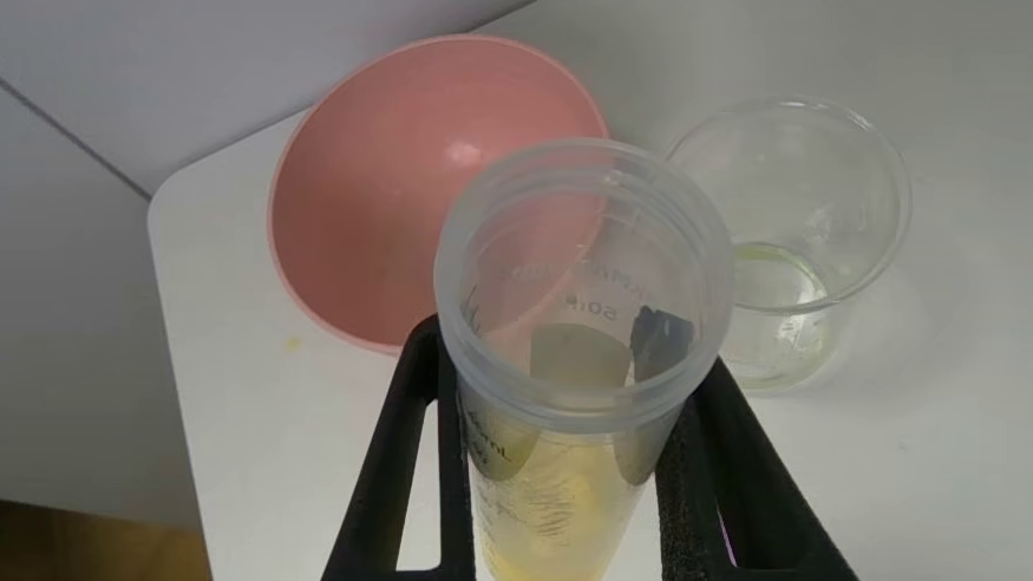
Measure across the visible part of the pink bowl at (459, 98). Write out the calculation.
True size ≈ 14.6 cm
Edge pixels: (292, 295), (531, 47)
Apparent size = √((531 − 292)² + (295 − 47)²) = 344 px
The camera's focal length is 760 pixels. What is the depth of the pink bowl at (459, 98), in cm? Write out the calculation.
Depth = focal length × true size ÷ apparent size = 760 × 14.6 ÷ 344 = 32.3 cm
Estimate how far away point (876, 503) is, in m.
0.313
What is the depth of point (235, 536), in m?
0.376
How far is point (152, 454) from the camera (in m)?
0.830
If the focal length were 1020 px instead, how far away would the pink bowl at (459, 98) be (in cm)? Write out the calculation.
Depth = focal length × true size ÷ apparent size = 1020 × 14.6 ÷ 344 = 43.3 cm
